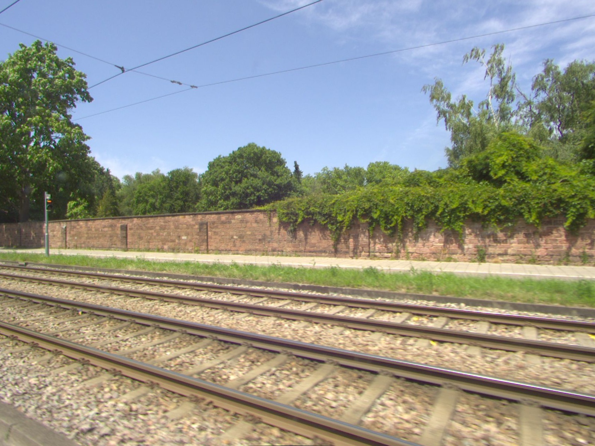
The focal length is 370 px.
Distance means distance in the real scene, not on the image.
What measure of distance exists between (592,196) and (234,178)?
2465 inches

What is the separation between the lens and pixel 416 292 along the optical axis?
767cm

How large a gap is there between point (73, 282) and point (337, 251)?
930 centimetres

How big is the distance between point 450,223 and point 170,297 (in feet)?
31.3

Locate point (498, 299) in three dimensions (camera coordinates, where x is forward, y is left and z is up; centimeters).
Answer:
(694, -378, -139)

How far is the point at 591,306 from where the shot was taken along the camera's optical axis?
6.30 metres

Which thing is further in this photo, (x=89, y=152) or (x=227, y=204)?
(x=227, y=204)

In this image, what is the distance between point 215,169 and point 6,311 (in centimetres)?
6296

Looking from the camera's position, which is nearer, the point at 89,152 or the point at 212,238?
the point at 212,238

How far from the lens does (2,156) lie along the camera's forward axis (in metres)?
28.7

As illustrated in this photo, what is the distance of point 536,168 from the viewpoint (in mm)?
12034

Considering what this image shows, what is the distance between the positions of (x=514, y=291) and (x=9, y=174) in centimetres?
3484

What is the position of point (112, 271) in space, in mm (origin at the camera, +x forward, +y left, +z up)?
(13172, 6770, -1709)

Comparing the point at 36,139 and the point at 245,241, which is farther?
the point at 36,139

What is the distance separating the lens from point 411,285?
8079 mm

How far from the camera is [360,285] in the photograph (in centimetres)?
847

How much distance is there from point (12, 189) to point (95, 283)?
92.8 feet

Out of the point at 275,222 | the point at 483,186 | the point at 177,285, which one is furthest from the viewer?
the point at 275,222

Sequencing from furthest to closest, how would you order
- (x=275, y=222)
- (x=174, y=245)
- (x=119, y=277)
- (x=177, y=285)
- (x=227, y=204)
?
(x=227, y=204) → (x=174, y=245) → (x=275, y=222) → (x=119, y=277) → (x=177, y=285)

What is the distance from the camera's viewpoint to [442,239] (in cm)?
1312

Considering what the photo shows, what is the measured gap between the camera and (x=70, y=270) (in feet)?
44.6

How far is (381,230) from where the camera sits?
14187 mm

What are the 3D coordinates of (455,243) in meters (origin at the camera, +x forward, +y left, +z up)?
(12.93, -5.53, -0.69)
